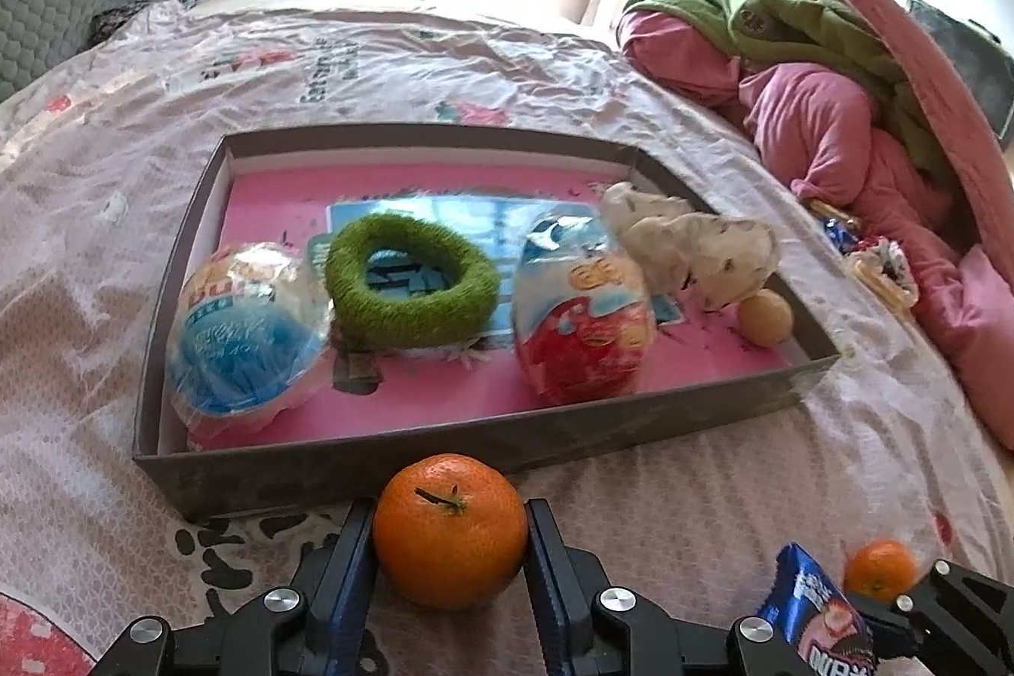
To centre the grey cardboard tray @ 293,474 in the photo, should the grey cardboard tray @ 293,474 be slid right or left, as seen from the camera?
right
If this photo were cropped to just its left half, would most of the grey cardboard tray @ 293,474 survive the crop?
yes
